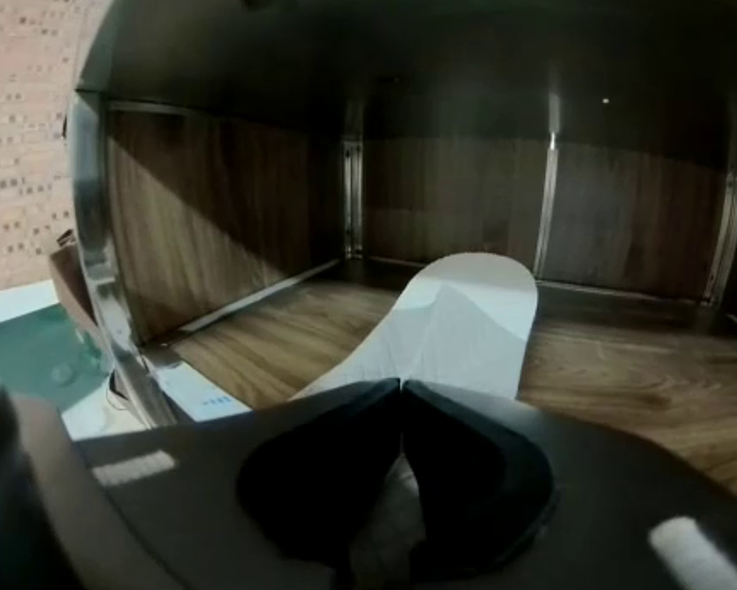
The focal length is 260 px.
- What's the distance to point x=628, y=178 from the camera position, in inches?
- Roughly 9.8 inches.
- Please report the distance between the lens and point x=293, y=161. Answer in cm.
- Approximately 35.9 centimetres.
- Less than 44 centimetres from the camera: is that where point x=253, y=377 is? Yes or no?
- yes
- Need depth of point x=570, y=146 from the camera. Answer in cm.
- About 27.8 centimetres from the camera.
